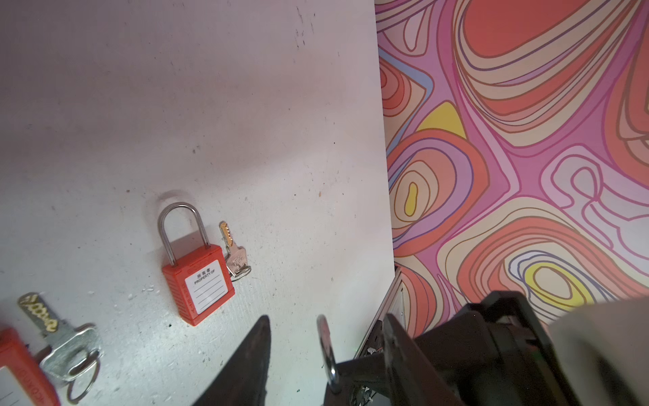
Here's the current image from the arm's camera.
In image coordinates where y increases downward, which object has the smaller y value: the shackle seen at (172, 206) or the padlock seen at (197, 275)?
the shackle
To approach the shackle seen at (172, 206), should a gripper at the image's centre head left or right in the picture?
left
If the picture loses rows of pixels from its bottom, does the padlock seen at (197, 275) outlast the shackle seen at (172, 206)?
no
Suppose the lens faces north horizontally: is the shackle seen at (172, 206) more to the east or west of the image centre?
west
